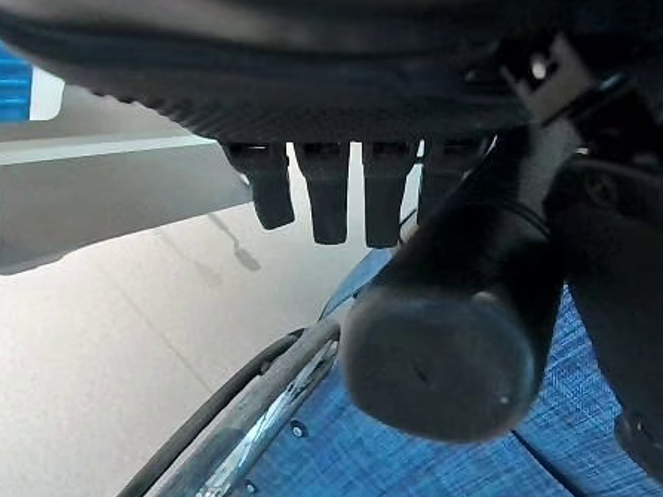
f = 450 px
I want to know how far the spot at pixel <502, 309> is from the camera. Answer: 0.054 m
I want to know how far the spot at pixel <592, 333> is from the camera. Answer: 0.066 m
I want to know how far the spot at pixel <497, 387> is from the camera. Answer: 0.057 m
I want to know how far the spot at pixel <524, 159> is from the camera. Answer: 0.090 m
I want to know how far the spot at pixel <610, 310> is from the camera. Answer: 0.060 m
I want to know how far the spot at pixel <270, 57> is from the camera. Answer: 0.056 m
